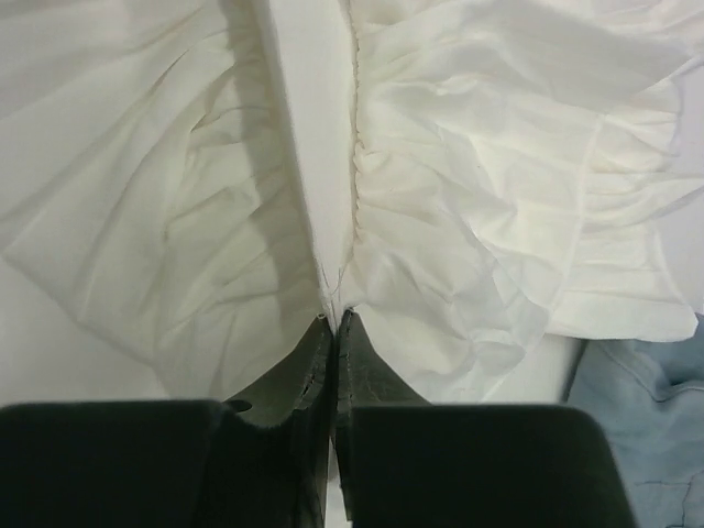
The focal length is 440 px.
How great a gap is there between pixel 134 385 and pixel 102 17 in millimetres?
129

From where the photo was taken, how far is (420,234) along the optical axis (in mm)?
187

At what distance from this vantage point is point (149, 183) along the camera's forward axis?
155mm

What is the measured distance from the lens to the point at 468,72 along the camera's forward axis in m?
0.186

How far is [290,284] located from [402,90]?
0.091 meters

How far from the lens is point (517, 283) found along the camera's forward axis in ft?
0.705

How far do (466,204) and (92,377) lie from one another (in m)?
0.165

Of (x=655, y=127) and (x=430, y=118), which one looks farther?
(x=655, y=127)

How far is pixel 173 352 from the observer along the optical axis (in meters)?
0.166

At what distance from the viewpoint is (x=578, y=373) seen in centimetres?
29.9

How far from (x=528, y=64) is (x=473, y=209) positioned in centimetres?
7.3

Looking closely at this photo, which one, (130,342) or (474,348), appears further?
(474,348)

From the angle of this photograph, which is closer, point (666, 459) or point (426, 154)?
point (426, 154)

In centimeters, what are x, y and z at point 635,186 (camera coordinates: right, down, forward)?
(15.7, -4.5, 24.1)

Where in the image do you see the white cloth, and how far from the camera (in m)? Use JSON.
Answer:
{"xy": [473, 220], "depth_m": 0.198}

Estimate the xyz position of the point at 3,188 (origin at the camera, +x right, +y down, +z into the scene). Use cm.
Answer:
(-11.1, -2.5, 13.6)

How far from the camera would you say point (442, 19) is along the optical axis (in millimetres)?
176

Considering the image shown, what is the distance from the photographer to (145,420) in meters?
0.033
